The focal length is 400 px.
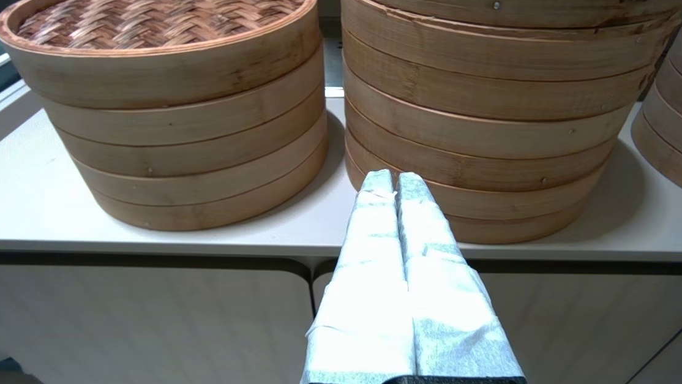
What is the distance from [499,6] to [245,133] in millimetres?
218

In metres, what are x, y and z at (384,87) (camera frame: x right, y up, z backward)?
(0.036, 0.085, -0.325)

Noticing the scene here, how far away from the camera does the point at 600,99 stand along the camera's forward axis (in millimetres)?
282

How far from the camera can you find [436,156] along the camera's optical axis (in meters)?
0.332

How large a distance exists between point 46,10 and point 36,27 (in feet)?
0.167

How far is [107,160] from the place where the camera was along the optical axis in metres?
0.354

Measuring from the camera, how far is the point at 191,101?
313 millimetres

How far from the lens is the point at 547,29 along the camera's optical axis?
0.245m

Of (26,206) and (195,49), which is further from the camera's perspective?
(26,206)

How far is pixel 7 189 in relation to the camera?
17.51 inches

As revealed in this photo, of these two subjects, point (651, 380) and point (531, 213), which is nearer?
point (531, 213)

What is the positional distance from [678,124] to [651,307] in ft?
0.657

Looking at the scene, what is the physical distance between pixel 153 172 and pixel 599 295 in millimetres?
457

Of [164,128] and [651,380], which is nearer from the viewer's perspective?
[164,128]

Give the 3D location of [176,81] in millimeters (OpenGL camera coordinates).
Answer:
(-122, 82, -301)

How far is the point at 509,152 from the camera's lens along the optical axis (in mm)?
309

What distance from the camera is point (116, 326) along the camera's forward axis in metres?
0.491

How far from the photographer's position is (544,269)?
1.268ft

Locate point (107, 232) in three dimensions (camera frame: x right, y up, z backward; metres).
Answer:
(-0.229, -0.040, -0.397)

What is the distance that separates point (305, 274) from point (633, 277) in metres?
0.331

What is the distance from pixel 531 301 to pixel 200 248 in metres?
0.347
